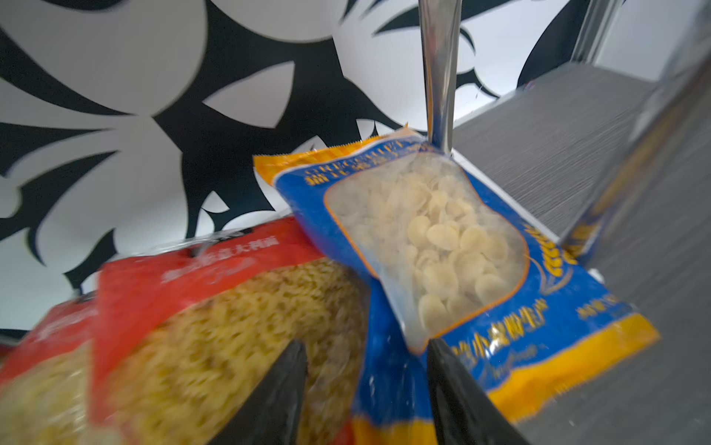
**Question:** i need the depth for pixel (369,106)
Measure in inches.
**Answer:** 15.4 inches

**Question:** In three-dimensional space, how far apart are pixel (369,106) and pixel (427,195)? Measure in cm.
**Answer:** 26.4 centimeters

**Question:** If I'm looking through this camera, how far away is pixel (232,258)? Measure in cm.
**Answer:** 17.6 centimeters

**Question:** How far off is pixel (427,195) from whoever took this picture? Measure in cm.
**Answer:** 17.6 centimeters

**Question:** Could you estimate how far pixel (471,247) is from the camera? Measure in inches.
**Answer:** 5.8 inches

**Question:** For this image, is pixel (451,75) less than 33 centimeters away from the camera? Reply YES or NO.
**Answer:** YES

